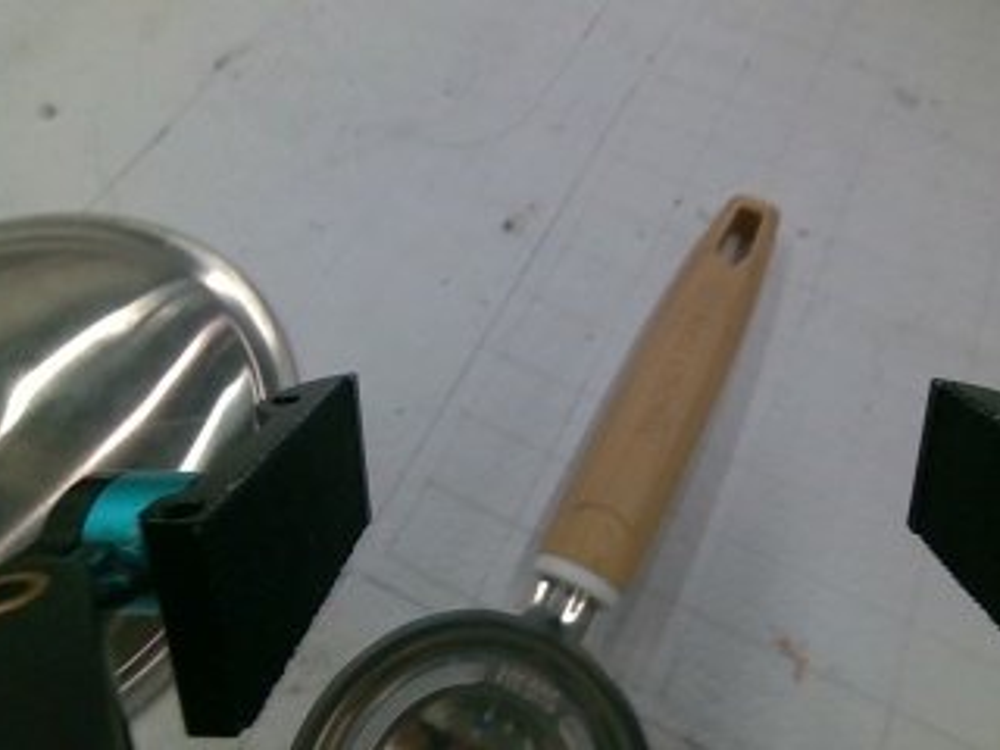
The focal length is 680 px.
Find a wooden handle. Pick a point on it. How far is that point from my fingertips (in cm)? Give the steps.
Where the fingertips would meet: at (630, 420), depth ≈ 11.4 cm
Wooden handle: at (629, 473), depth ≈ 15.1 cm
Forward = object depth - fingertip depth = 15.1 - 11.4 = 3.7 cm
Right of the fingertips ≈ 0.3 cm
Down from the fingertips ≈ 1.4 cm
Straight-line distance = √(forward² + right² + down²) = √(3.7² + 0.3² + 1.4²) = 4.0 cm
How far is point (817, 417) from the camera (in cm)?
18.0
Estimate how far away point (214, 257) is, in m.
0.191
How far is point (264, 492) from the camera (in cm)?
7.2
